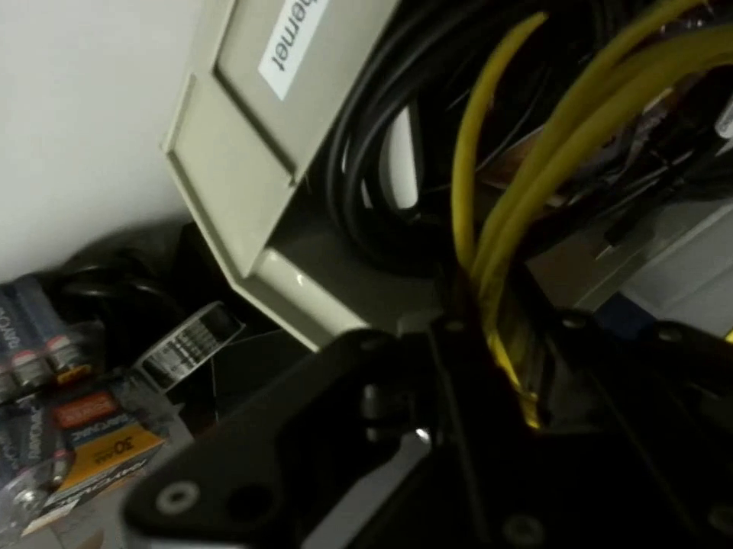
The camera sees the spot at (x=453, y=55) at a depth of 14.3 centimetres.
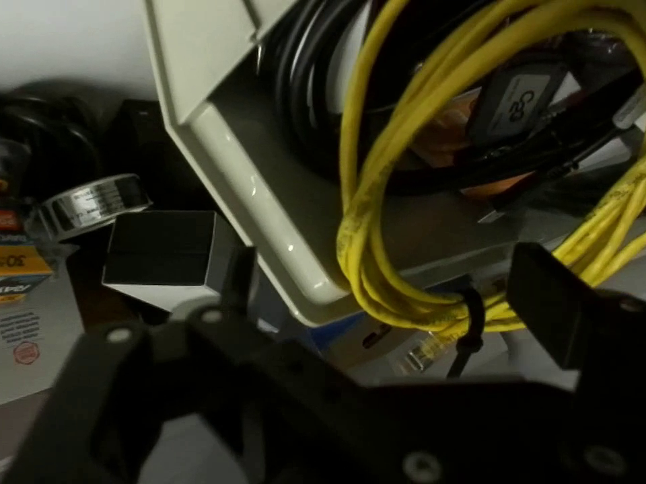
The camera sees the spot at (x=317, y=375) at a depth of 8.4 centimetres.
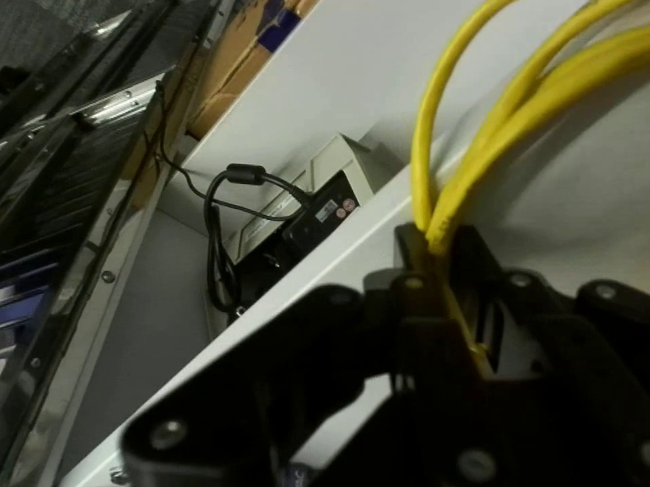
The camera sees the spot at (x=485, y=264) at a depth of 13.5 centimetres.
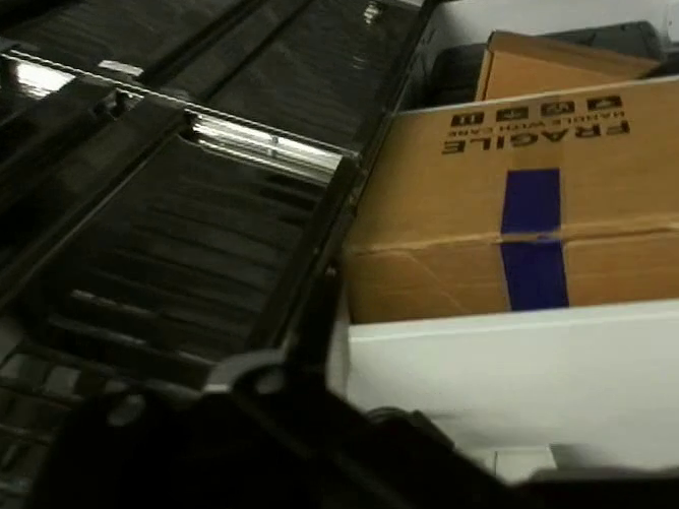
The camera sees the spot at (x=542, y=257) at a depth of 58.5 centimetres.
